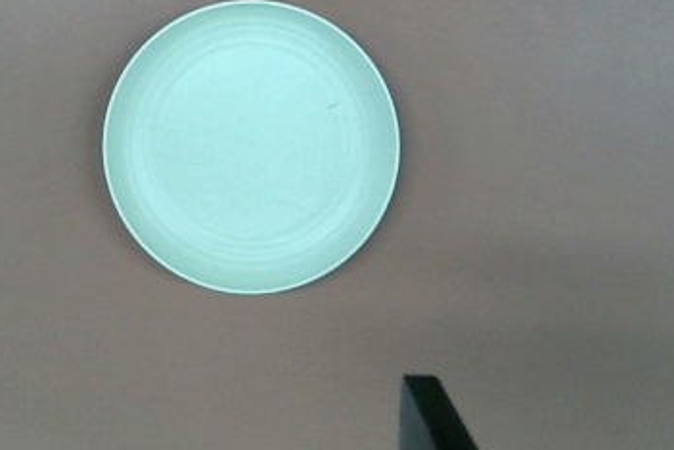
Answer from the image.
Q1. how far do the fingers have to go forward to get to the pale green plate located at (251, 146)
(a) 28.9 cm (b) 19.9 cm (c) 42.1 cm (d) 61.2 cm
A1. c

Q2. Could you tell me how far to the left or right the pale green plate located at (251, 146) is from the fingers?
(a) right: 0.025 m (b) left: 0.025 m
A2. a

